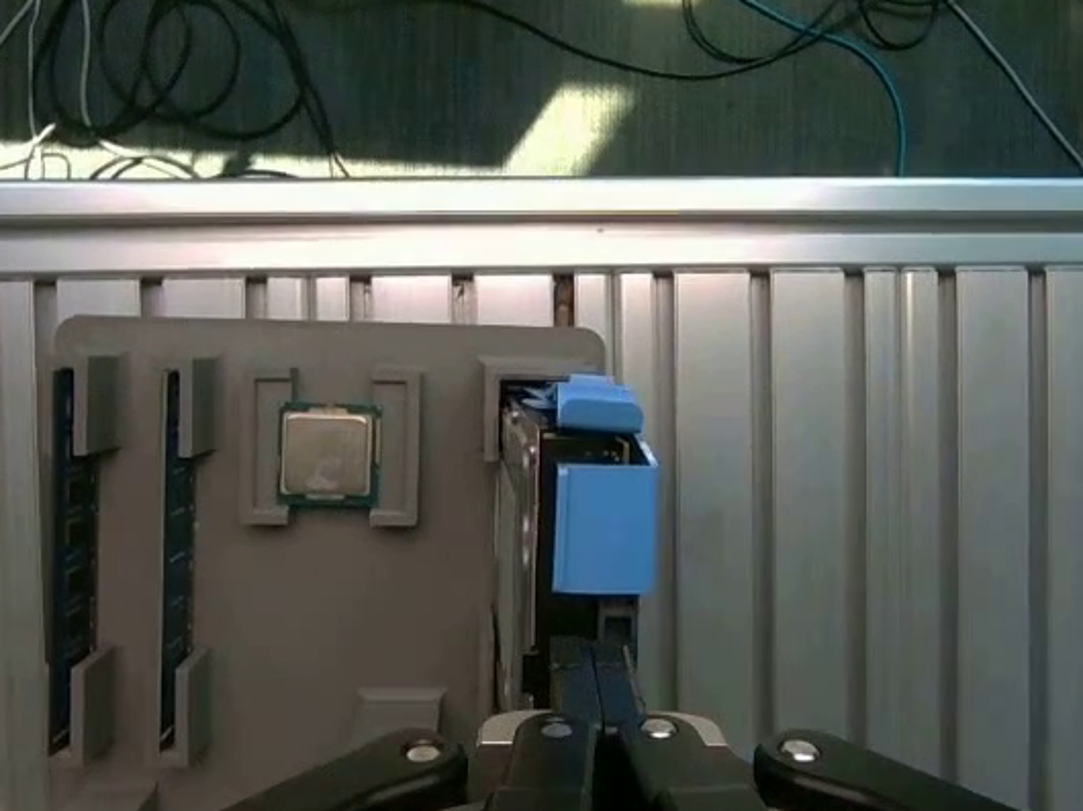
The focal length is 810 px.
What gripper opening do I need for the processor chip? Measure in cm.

around 3.5 cm

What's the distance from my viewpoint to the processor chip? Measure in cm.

around 29.5 cm

